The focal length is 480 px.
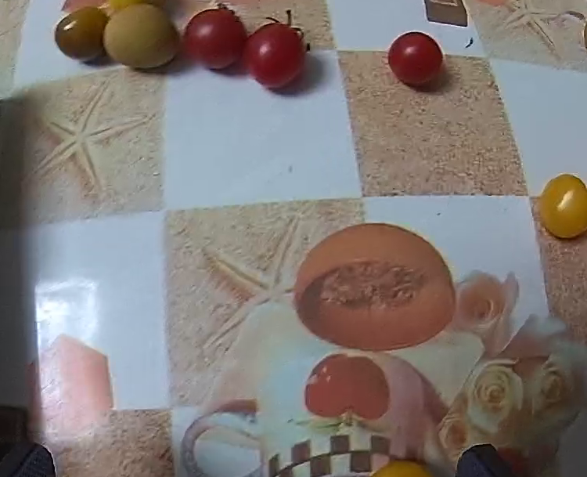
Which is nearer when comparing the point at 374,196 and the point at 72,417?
the point at 72,417

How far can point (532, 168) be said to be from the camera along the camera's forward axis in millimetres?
173

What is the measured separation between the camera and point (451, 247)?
0.160 m

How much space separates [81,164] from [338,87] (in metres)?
0.099

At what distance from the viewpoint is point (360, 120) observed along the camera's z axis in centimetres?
17.3

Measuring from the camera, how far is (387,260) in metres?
0.156

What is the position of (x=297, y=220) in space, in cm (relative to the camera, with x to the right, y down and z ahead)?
(0.1, -0.6, 15.9)

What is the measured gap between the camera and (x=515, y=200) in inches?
6.59

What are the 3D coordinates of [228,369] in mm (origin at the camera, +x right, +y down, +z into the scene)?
(-20, 40, 143)

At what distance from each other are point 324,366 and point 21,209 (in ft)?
0.393

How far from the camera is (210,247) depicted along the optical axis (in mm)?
154

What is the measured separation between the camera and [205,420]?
0.450 ft

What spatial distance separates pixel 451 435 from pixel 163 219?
118mm

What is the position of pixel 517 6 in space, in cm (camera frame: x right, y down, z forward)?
(11.2, -11.8, 20.3)

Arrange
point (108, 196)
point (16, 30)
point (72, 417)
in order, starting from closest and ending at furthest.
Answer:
point (72, 417), point (108, 196), point (16, 30)

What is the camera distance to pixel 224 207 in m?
0.159

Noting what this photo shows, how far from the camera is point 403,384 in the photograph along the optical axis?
0.474 feet

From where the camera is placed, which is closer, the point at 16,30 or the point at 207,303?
the point at 207,303

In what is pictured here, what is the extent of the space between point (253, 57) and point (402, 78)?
57 mm

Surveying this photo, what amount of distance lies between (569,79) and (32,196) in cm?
23.2

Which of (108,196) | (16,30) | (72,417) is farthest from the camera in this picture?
(16,30)

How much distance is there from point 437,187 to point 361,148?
3.0 cm

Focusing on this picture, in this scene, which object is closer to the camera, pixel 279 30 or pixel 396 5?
pixel 279 30
